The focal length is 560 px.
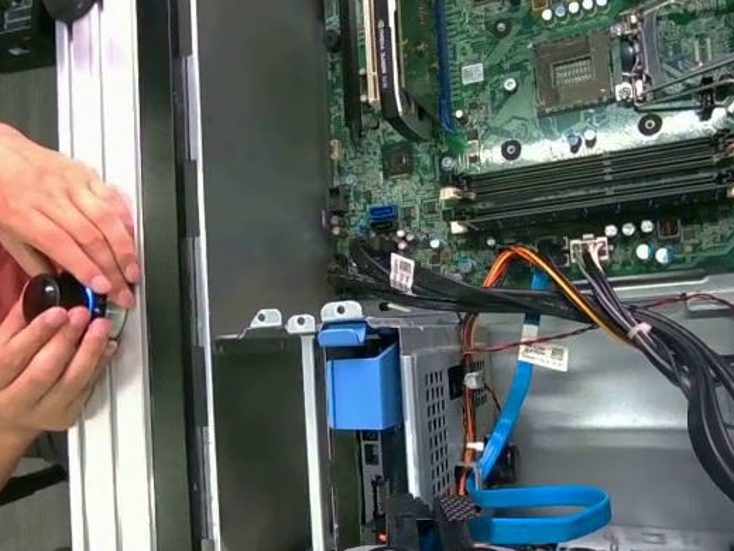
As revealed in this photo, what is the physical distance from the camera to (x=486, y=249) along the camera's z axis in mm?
331

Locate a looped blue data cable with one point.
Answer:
(552, 531)

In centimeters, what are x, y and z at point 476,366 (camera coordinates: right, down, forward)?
(5.7, 4.8, 29.0)

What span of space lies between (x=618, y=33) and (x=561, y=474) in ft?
0.827

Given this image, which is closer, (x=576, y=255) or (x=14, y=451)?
(x=576, y=255)

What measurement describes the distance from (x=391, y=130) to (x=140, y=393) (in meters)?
0.298

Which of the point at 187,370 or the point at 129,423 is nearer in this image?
the point at 187,370

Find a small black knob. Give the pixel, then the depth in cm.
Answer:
[57, 300], 44.5 cm

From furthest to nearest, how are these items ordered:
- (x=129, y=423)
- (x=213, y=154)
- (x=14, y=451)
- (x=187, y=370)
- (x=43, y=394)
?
(x=14, y=451)
(x=129, y=423)
(x=43, y=394)
(x=213, y=154)
(x=187, y=370)

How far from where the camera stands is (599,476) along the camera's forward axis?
31.2 centimetres

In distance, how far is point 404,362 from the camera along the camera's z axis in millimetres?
210

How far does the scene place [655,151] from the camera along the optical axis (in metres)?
0.291

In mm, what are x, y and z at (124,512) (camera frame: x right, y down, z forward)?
(-204, 199, 467)

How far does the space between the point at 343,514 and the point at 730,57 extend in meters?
0.276

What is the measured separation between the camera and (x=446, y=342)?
26.4 centimetres

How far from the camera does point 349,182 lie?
37.3 centimetres

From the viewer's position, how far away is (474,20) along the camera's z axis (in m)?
0.347

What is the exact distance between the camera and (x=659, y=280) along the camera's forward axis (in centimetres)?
29.4

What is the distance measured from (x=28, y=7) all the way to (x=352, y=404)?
199.6 centimetres
